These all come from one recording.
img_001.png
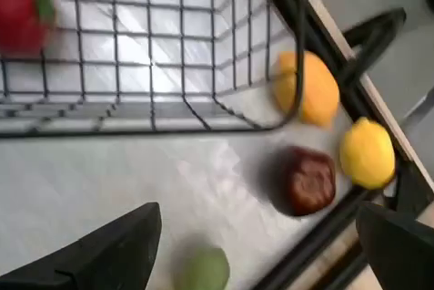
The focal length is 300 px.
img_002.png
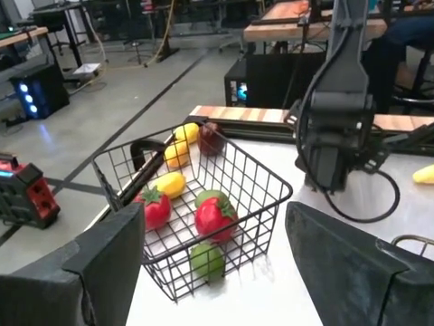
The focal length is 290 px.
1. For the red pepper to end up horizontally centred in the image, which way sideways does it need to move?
Right.
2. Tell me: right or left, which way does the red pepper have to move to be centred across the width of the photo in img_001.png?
Right.
